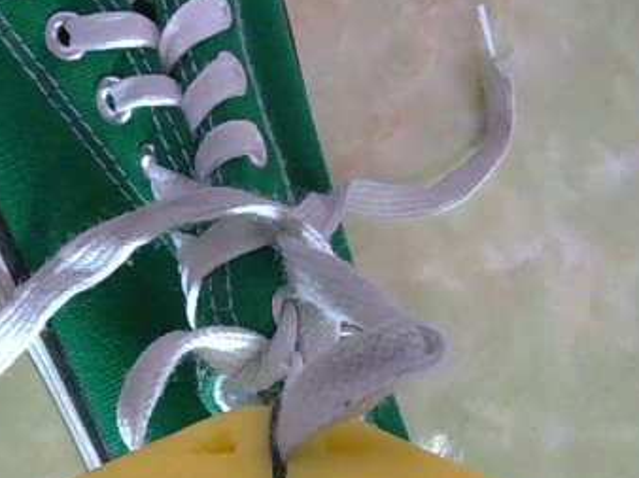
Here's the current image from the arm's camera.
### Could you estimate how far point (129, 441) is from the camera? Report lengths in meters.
0.128 m

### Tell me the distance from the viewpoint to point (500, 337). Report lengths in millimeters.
224 mm

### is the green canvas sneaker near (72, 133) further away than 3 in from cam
Yes

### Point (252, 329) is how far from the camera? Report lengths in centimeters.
12.8 cm

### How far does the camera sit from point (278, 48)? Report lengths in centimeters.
17.0 cm

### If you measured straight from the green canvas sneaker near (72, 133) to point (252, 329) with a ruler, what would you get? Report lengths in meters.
0.059 m

